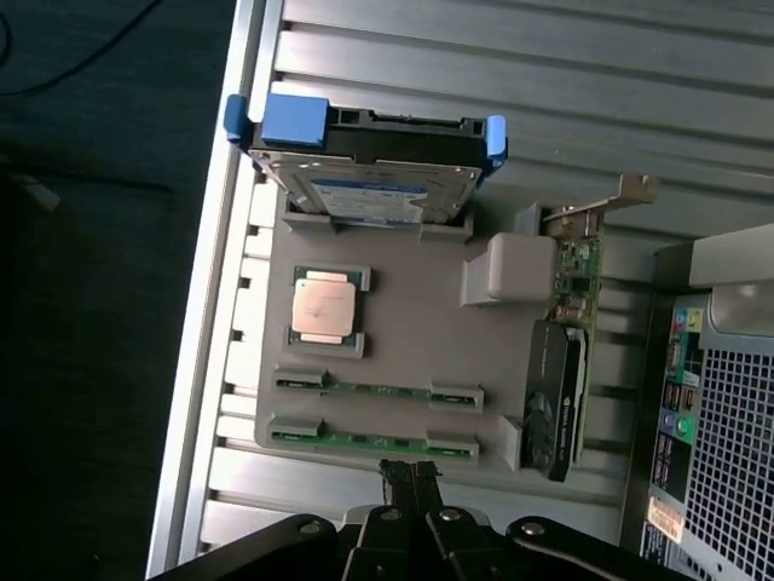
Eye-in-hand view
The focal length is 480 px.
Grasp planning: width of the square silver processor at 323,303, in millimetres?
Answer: 43 millimetres.
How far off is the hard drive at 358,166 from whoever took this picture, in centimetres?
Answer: 20.8 centimetres.
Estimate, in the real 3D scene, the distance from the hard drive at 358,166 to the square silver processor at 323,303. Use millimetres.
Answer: 144 millimetres.
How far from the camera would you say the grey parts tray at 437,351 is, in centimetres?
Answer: 34.4 centimetres.
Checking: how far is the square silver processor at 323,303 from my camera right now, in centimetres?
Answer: 33.4 centimetres.
